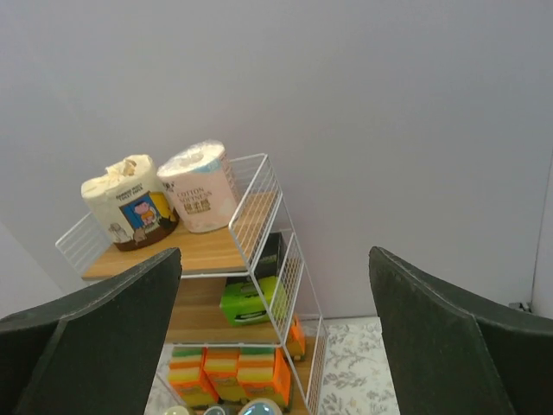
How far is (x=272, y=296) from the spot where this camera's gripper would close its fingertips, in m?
0.400

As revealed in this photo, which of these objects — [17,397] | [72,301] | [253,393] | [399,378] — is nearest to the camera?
[17,397]

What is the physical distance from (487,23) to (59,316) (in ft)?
1.949

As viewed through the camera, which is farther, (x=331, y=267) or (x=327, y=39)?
(x=331, y=267)

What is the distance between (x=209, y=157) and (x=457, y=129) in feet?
1.321

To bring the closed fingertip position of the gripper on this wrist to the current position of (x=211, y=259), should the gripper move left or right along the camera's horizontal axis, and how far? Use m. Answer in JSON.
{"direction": "left", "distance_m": 0.089}

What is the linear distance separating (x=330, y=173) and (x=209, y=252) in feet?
0.911

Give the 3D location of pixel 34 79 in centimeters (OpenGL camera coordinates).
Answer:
(-45.4, 24.8, -63.0)

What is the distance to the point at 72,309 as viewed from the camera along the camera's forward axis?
3.19 inches

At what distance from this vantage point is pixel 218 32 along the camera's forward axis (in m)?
0.534

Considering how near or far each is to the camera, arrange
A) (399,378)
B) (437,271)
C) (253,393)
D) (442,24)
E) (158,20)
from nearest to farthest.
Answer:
(399,378), (442,24), (158,20), (253,393), (437,271)

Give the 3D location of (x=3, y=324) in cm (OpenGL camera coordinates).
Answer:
(-5.6, -2.3, -6.9)

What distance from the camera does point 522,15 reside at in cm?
45.6

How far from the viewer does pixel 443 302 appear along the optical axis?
86 mm

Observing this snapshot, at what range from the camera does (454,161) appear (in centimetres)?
58.1

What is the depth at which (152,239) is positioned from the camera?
55.0 cm

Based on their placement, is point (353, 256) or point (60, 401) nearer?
point (60, 401)

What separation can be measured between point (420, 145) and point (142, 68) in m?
0.499

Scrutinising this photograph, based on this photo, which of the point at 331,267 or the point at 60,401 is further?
the point at 331,267

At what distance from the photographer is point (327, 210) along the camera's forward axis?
681mm

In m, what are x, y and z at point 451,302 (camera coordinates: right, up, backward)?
(0.045, -0.023, -0.086)

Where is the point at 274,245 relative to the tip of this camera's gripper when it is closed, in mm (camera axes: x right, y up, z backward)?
(-3, -43, -480)

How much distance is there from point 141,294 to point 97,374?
29 mm

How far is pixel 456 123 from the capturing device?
0.548m

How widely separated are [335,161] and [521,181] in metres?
0.320

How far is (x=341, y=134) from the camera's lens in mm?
591

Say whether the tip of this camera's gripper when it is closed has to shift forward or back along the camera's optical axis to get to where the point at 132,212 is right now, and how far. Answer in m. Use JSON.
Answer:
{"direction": "forward", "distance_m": 0.372}
